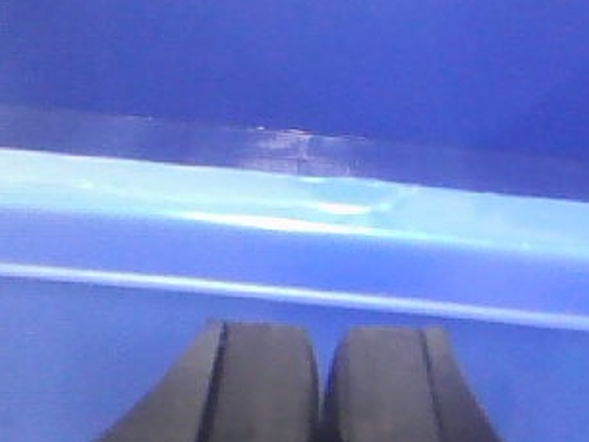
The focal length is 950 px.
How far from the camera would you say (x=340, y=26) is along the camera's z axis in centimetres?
47.1

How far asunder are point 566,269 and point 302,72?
33.7cm

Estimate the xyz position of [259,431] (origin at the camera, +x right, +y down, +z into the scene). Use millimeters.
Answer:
(-4, 21, 98)

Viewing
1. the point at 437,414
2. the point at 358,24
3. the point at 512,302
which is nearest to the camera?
the point at 437,414

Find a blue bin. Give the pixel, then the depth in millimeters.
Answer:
[319,228], 163 millimeters

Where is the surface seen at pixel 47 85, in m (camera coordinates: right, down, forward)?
(-0.129, -0.071, 0.496)

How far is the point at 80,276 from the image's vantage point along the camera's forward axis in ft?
0.52

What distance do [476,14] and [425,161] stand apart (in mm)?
78

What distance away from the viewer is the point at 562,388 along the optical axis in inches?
6.78

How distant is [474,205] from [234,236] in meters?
0.04

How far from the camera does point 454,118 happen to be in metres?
0.49

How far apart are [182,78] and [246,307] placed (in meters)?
0.34

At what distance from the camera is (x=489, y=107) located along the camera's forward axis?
0.49 m

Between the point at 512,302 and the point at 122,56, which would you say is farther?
the point at 122,56

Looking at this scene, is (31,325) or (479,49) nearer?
(31,325)

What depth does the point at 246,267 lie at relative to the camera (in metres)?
0.15

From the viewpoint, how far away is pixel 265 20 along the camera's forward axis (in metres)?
0.47

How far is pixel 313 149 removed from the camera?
48.6 centimetres
